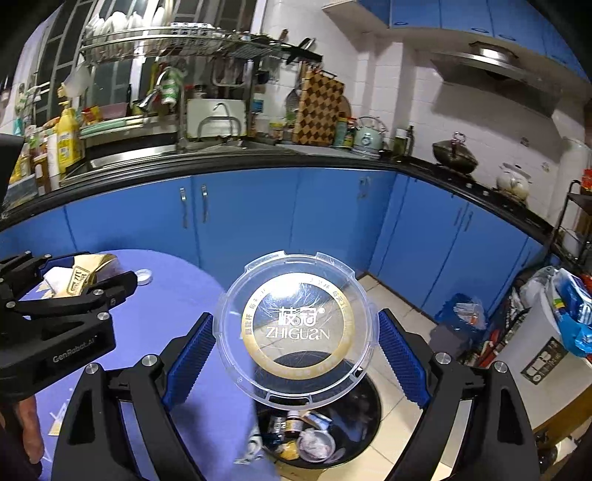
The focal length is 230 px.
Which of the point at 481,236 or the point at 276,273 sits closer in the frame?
the point at 276,273

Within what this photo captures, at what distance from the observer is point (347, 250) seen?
1.16 meters

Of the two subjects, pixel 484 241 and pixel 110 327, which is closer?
pixel 110 327

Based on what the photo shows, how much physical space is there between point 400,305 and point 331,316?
4.451 ft

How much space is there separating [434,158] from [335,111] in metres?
0.83

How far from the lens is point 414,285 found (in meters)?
1.21

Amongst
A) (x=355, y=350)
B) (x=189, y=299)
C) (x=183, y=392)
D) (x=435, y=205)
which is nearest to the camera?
(x=183, y=392)

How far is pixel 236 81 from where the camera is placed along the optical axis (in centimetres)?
84.4

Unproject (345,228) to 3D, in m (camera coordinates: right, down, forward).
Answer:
(0.234, -0.104, 1.049)

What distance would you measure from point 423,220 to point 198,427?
4.112 ft

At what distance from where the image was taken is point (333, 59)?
1.08 m

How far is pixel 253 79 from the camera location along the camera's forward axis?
0.87 m

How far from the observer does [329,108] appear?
109.5cm

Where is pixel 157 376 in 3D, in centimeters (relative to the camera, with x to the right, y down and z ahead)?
(-5.2, 4.7, 6.4)

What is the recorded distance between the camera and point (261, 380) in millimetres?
94

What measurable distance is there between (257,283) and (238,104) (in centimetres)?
109.7

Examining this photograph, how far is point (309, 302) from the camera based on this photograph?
0.11m
